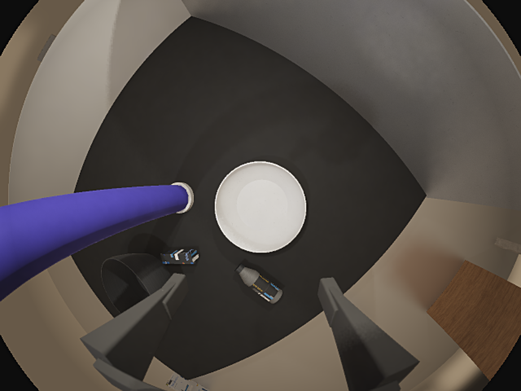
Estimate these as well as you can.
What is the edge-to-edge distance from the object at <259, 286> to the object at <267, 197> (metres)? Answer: 0.064m
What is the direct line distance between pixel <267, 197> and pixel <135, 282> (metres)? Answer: 0.611m
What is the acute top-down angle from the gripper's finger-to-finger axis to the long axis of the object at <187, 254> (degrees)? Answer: 9 degrees
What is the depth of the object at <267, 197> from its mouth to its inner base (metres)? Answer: 0.057m
